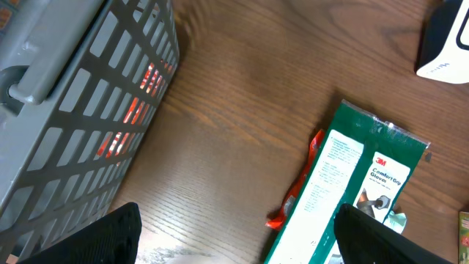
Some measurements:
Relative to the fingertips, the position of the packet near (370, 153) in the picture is higher.
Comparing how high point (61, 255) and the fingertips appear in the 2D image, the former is lower.
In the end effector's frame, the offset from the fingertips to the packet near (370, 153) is 18.7 cm to the right, 10.0 cm down and 21.2 cm forward.
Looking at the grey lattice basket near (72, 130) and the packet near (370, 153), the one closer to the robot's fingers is the grey lattice basket.
